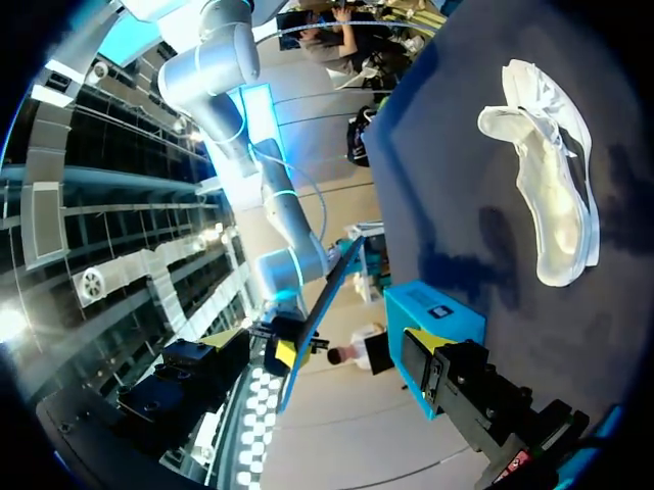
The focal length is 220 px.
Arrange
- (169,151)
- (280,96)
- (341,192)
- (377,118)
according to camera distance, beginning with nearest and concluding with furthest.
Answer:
(377,118) < (280,96) < (341,192) < (169,151)

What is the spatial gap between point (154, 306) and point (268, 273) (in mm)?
5036

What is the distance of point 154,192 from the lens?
402.1cm

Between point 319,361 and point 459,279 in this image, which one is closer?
point 459,279

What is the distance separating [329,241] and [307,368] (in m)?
1.541

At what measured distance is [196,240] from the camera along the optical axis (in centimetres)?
521.5

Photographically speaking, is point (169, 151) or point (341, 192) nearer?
point (341, 192)

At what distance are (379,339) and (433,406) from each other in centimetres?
185.1

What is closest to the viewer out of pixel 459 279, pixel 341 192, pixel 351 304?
pixel 459 279

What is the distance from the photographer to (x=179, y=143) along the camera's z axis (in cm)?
461.3

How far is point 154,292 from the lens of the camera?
3.479 m

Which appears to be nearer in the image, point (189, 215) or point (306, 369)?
point (306, 369)

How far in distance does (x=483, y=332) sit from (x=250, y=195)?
2.156 m

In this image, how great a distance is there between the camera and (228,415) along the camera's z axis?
3.961 meters

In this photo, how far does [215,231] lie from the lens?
20.560 feet

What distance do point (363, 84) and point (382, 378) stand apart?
296.6cm

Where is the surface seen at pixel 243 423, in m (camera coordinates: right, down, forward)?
(-2.049, 4.350, 3.844)

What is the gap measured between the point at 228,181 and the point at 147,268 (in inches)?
129.11

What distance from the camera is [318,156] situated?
2.101 metres

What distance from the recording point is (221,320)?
5.559 meters

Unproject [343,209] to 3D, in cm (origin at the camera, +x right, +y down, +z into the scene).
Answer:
(20.4, -44.5, 234.3)

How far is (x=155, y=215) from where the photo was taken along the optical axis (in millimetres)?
4075

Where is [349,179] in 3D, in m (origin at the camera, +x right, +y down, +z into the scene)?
(0.268, -0.771, 2.248)
